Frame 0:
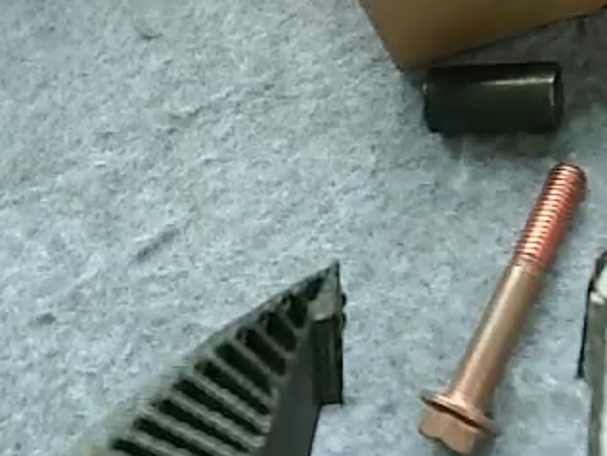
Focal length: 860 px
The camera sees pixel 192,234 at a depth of 253mm.
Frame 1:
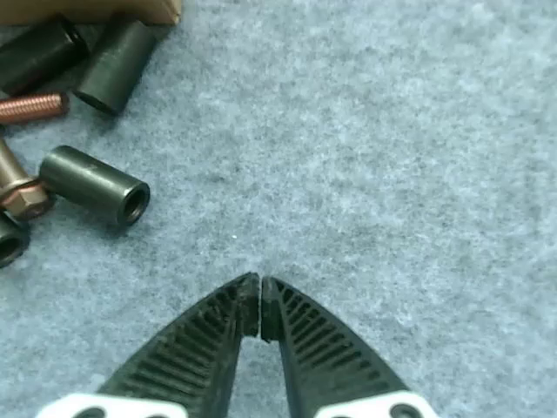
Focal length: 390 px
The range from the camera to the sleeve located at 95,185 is 134mm.
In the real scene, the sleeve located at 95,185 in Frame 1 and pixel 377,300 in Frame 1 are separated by 104mm, point to point.
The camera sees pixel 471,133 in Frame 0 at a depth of 229mm.
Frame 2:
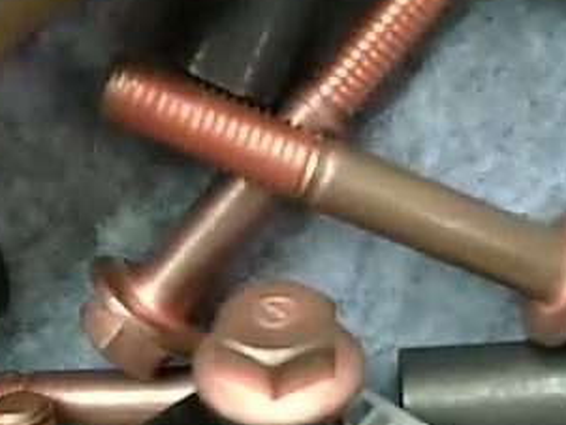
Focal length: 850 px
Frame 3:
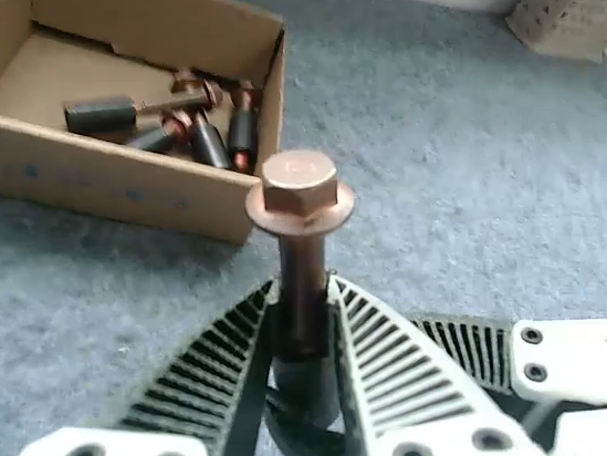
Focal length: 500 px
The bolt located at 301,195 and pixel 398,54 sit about 410mm from each other.
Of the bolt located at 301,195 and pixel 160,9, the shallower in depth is the bolt located at 301,195.
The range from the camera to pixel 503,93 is 491mm.
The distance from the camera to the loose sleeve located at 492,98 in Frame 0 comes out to 215mm.
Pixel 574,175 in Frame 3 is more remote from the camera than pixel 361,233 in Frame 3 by 133mm.
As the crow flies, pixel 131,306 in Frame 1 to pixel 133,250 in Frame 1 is 20mm.
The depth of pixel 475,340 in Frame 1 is 130mm.
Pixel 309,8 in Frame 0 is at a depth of 262mm.
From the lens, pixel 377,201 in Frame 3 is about 332mm away.
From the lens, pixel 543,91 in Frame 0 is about 209mm away.
